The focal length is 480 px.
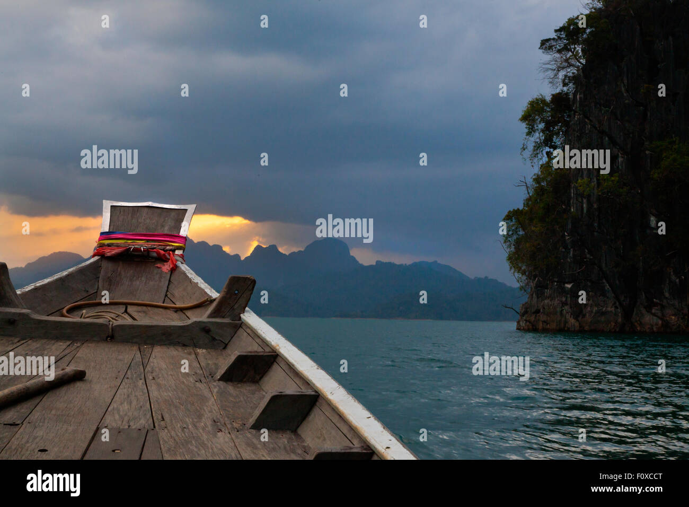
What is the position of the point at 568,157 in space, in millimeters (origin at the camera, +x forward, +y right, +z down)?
(35188, 16399, -7028)

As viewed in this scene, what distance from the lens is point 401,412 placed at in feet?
31.4

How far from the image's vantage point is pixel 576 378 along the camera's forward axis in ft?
45.6

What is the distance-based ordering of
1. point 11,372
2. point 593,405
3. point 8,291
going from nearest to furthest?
1. point 11,372
2. point 8,291
3. point 593,405

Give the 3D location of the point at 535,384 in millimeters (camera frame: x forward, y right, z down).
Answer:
(13016, 5149, 3545)

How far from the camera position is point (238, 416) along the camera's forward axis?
8.43ft

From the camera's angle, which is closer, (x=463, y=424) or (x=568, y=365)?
(x=463, y=424)

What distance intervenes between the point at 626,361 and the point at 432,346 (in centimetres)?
1477

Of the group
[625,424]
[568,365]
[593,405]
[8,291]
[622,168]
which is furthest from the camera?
[622,168]

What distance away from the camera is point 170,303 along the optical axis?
5910 mm

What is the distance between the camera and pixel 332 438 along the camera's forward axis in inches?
88.6

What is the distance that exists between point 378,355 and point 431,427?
1569 centimetres

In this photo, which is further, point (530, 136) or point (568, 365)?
point (530, 136)

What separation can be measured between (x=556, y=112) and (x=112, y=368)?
39926 millimetres

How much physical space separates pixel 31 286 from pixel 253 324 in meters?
2.79

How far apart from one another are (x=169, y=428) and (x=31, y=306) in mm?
3350

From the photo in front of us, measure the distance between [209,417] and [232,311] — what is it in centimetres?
150

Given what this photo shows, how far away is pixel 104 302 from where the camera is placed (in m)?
5.14

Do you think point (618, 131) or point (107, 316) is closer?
point (107, 316)

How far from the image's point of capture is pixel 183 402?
266 cm

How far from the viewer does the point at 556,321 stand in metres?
35.1

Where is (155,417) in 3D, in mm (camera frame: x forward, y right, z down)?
(2416, -948, 823)
